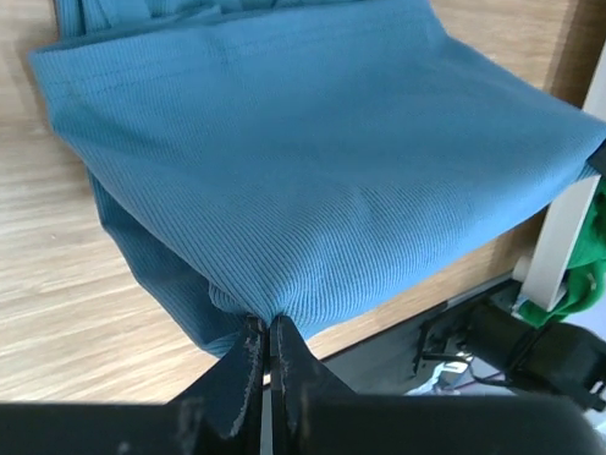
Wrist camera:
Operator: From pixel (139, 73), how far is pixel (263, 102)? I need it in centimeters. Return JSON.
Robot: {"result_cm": 5.4}
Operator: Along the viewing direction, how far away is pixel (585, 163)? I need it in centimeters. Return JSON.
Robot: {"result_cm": 21.7}
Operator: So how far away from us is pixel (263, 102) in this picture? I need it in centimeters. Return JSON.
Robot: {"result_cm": 21.8}
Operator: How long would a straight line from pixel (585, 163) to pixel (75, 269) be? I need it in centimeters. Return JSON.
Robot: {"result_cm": 24.0}
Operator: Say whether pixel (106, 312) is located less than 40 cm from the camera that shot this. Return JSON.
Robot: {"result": true}
